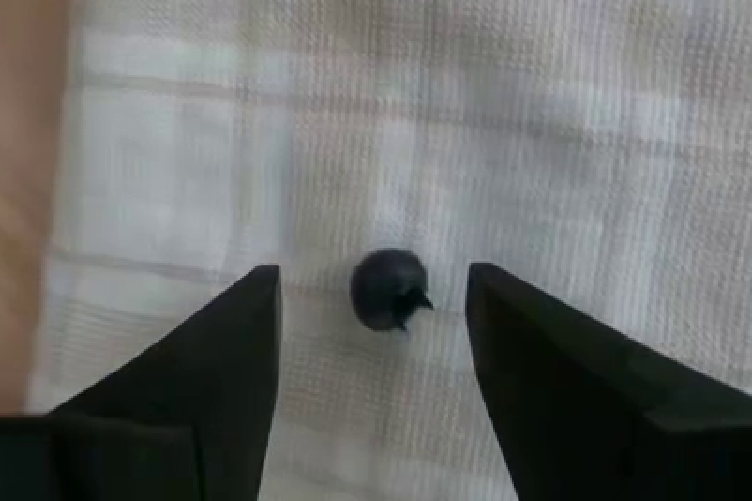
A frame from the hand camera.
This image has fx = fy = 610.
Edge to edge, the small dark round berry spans 15 mm.
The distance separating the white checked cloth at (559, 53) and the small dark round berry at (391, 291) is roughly 54 mm.
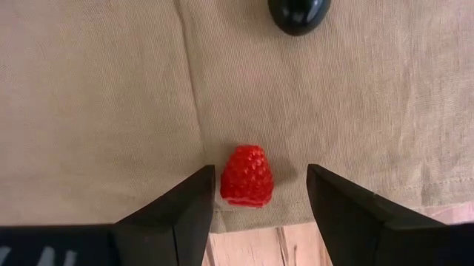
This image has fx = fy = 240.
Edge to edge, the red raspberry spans 23 mm.
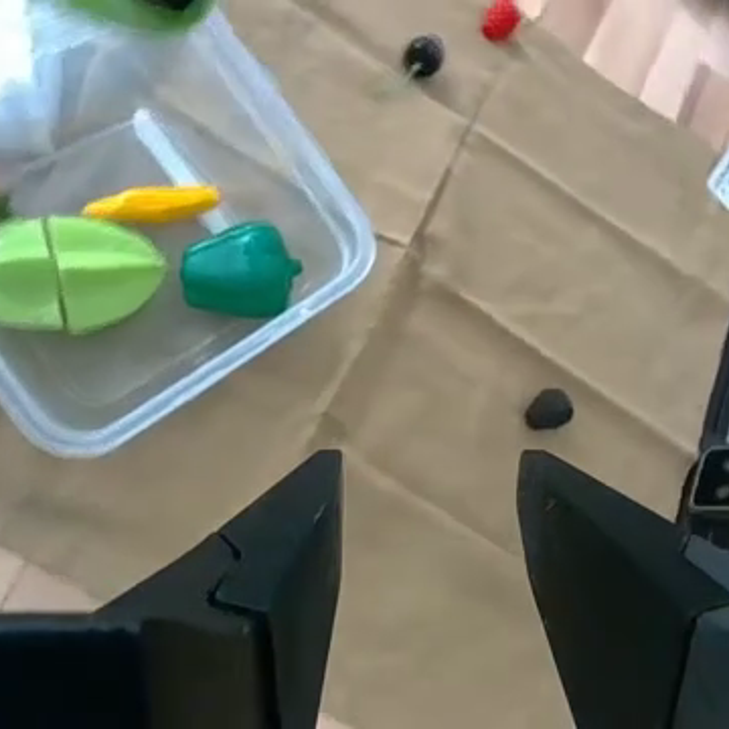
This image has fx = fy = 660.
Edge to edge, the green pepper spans 58 mm.
